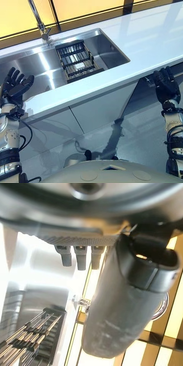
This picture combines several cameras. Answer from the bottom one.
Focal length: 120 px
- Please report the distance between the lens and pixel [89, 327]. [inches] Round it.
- Roughly 3 inches from the viewpoint.
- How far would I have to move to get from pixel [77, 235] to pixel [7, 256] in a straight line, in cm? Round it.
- Just about 6 centimetres.
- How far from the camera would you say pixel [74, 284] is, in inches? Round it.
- Pixel [74, 284] sits about 18 inches away.
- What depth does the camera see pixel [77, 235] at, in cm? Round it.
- I'd say 6 centimetres.
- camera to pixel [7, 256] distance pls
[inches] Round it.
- 3 inches from the camera.
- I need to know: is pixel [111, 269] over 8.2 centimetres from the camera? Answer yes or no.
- no
